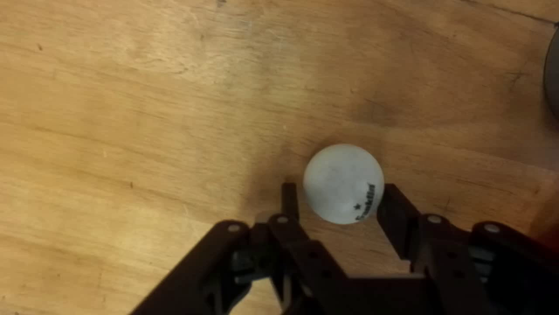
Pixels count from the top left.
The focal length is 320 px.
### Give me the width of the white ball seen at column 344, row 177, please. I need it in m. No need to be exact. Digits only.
0.04

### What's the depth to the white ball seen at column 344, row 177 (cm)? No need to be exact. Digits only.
15

